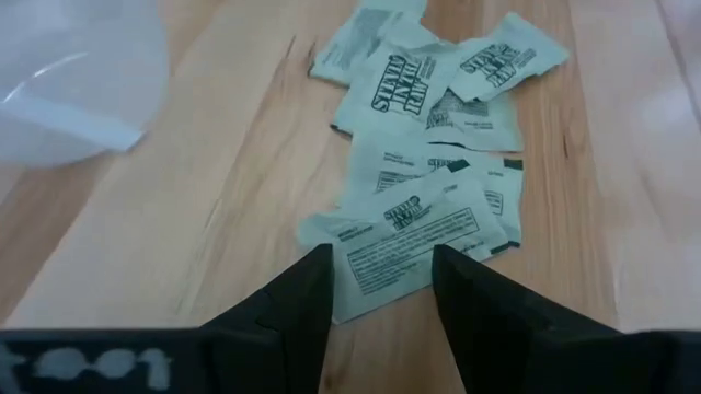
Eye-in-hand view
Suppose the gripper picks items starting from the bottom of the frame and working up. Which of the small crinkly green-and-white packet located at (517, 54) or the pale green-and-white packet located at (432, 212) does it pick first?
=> the pale green-and-white packet
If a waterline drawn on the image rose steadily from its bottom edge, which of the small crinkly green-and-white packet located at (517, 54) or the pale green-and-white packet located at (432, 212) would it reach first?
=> the pale green-and-white packet
